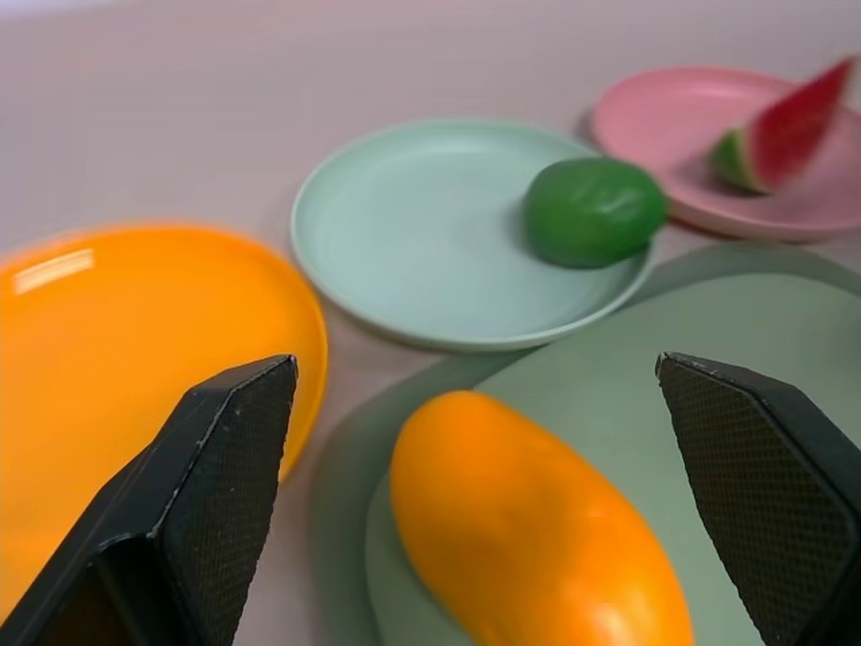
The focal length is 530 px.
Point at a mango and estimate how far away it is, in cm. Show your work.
Pixel: (540, 532)
Opposite edges: (455, 620), (605, 479)
Span in the image = √((605 − 455)² + (620 − 479)²) = 206 px
Physical span ≈ 6.3 cm
Distance = focal length × physical span ÷ span in the image = 530 × 6.3 ÷ 206 = 16.2 cm
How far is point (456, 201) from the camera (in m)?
0.325
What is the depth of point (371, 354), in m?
0.250
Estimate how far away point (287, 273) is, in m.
0.264
